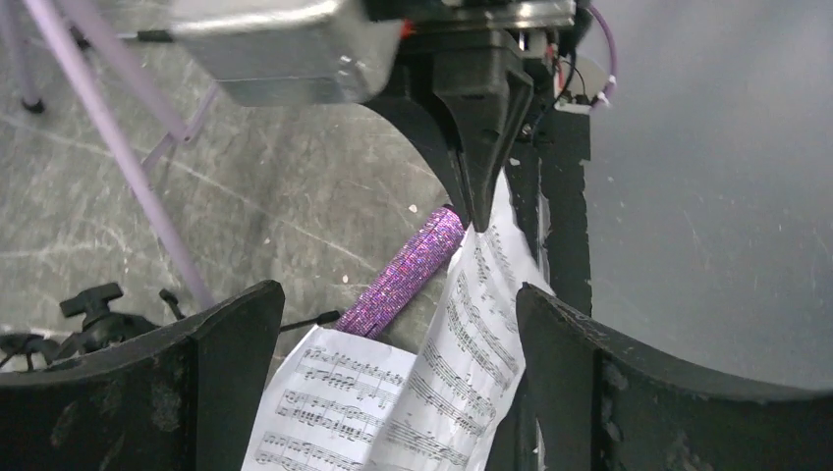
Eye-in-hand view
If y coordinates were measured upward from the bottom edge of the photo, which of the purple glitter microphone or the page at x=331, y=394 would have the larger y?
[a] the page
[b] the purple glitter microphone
[b]
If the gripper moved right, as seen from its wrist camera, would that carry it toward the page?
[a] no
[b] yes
[a]
